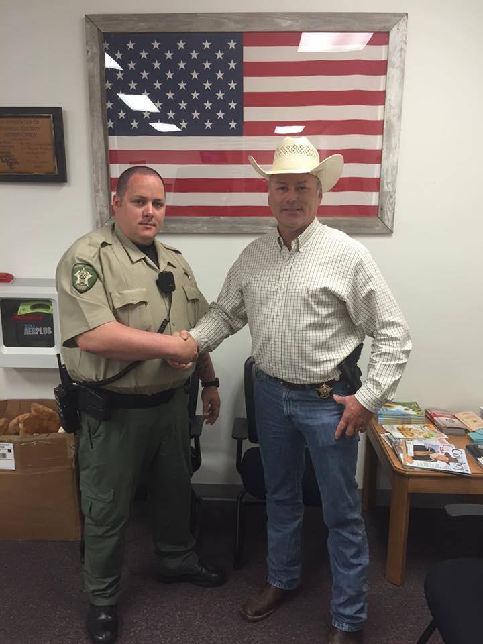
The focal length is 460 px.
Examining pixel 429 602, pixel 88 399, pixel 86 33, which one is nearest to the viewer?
pixel 429 602

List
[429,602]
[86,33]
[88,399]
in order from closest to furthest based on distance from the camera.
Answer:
[429,602], [88,399], [86,33]

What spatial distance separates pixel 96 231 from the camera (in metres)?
1.72

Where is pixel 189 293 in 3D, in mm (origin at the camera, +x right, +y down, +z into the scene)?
(-212, -116, 1882)

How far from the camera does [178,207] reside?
236cm

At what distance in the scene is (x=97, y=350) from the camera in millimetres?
1563

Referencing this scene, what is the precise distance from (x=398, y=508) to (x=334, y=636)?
570 mm

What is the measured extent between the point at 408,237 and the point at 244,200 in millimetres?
861

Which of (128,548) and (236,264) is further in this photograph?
(128,548)

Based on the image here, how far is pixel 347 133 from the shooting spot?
7.40 ft

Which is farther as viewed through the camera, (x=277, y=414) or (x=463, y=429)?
(x=463, y=429)

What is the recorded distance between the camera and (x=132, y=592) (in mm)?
1999

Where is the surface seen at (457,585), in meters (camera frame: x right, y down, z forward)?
(0.64, 0.78, 1.36)

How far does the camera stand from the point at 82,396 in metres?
1.71

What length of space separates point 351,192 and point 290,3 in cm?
91

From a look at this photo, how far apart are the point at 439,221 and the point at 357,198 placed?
0.43m

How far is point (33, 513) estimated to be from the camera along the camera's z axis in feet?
7.50

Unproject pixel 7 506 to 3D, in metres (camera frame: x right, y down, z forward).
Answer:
(-1.16, 0.91, 2.27)

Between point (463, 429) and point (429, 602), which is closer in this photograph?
point (429, 602)

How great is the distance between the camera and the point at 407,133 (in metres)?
2.26

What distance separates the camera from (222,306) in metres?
1.85

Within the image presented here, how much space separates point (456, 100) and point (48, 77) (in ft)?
6.52

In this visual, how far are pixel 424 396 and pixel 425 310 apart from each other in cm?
48
